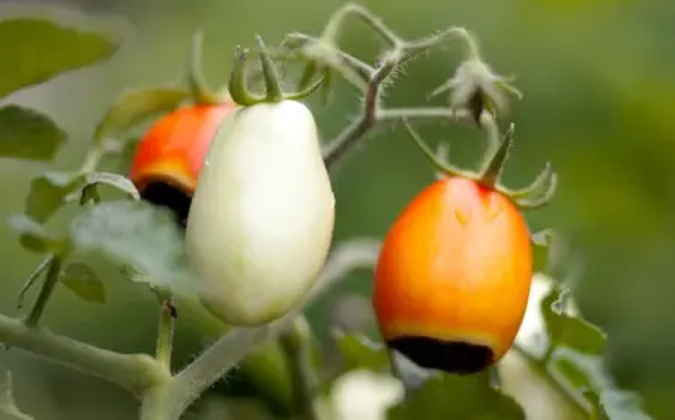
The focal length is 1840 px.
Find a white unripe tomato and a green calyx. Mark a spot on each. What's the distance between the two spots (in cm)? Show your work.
White unripe tomato: pixel (261, 215), depth ≈ 48.5 cm
Green calyx: pixel (494, 170), depth ≈ 53.9 cm
Gap in the image plane ≈ 6.7 cm
Depth gap = 53.9 - 48.5 = 5.4 cm
Distance = √(gap in the image plane² + depth gap²) = √(6.7² + 5.4²) = 8.6 cm
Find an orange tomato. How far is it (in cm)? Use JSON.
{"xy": [453, 278], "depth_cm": 51.7}
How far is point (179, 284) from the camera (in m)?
0.458
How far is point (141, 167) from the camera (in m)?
0.571
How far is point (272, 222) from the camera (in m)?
0.486
